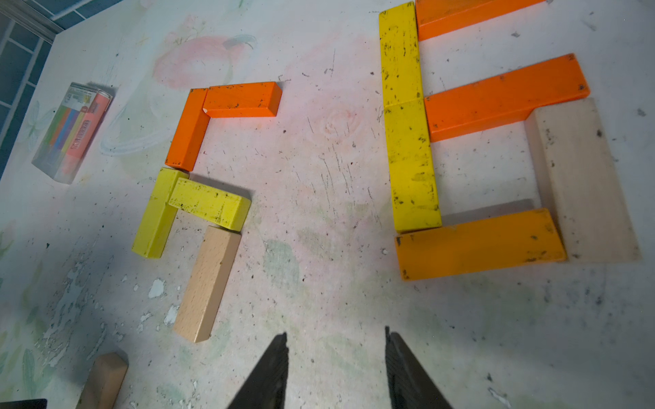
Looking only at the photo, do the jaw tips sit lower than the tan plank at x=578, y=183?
Yes.
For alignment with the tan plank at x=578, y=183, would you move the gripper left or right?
right
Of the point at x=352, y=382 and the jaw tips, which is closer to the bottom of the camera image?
The point at x=352, y=382.
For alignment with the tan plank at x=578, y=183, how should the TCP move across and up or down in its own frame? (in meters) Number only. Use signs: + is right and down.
0.138, -0.043
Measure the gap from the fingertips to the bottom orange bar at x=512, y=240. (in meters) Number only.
0.117
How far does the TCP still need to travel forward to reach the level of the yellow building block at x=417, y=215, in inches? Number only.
2.9
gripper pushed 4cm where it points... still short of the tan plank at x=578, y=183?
Yes.
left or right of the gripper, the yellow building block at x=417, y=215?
right
